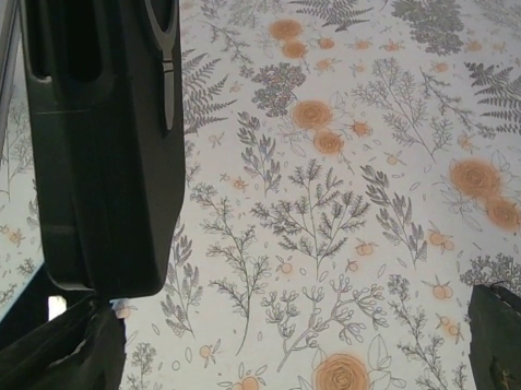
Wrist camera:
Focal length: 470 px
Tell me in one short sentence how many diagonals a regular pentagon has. A regular pentagon has five diagonals.
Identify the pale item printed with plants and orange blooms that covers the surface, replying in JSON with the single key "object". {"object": "tablecloth"}
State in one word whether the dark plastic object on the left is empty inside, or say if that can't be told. Unknown
you're the gripper. is the case at pixel (103, 81) less than 10 cm from your fingertips? Reply YES or NO. YES
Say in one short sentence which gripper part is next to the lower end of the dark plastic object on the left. A dark gripper finger is next to its lower end.
